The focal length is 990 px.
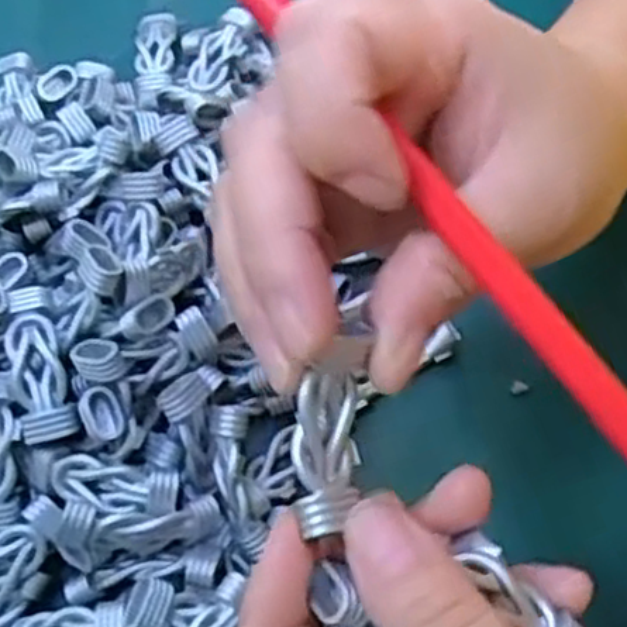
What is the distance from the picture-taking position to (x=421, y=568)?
0.635 feet

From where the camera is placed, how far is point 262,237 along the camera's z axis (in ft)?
0.64

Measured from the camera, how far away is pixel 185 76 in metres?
0.38

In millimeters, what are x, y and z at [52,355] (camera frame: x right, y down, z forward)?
(-76, 12, 290)

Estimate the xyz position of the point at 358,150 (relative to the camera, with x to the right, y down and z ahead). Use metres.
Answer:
(0.009, -0.032, 0.189)

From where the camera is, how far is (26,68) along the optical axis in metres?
0.37

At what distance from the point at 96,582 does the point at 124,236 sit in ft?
0.35

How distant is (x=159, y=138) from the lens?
33.1 cm

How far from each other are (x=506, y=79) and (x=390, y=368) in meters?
0.07

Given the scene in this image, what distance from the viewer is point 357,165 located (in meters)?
0.19

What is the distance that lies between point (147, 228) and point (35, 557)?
0.10 metres

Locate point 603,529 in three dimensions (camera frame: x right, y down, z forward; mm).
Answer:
(92, 68, 311)

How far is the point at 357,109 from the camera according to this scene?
18.6 cm

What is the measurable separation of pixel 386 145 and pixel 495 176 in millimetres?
34

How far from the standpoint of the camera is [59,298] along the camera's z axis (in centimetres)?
30.5

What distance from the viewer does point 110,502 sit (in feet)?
0.94
